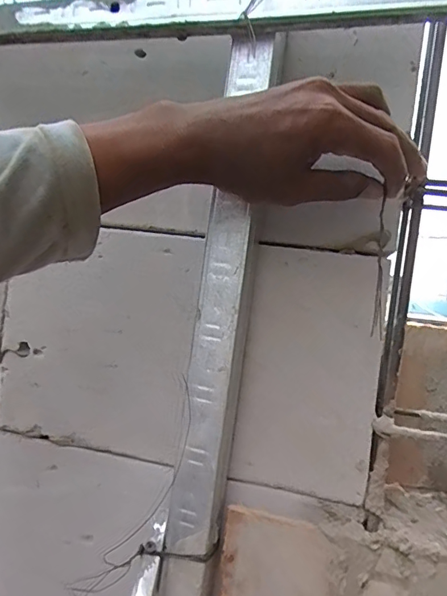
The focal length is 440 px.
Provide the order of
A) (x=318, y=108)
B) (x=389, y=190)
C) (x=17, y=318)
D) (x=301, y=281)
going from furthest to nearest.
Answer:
(x=17, y=318)
(x=301, y=281)
(x=389, y=190)
(x=318, y=108)

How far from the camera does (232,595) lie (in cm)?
34.4

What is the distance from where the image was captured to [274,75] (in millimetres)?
350

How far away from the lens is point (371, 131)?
0.28 meters

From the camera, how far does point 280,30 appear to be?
0.34 m

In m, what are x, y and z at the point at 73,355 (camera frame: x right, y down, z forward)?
(-0.139, 0.053, 0.412)

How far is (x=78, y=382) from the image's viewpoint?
40.9 centimetres

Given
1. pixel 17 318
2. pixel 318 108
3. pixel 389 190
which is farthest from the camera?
pixel 17 318

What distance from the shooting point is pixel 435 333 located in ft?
1.45

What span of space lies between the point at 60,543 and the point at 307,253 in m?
0.34

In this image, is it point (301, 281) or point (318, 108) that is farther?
point (301, 281)

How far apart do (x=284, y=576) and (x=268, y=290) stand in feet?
0.73

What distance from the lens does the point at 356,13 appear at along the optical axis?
1.033ft

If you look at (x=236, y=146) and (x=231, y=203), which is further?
(x=231, y=203)

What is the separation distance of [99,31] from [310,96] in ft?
0.67

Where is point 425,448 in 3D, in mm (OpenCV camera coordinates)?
(200, 150, 440)

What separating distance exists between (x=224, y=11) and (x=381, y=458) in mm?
365

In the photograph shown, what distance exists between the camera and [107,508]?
15.58 inches

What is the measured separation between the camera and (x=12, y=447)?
0.42 meters

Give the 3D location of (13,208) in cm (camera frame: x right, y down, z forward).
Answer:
(-11.6, -4.9, 24.6)

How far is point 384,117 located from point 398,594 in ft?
1.11

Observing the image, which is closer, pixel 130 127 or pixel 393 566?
pixel 130 127

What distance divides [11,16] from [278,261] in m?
0.30
